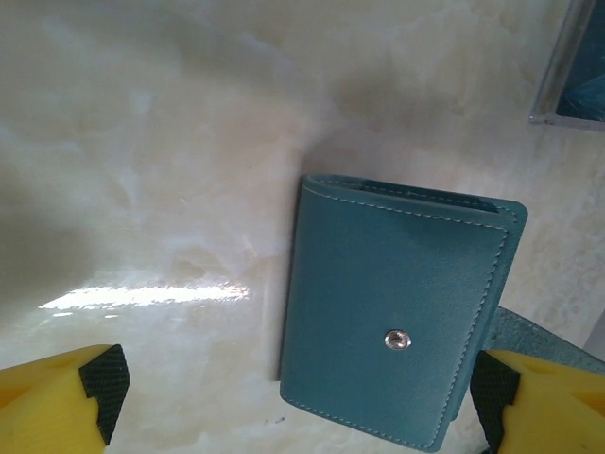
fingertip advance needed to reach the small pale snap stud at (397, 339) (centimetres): 4
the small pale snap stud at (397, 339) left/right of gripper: right
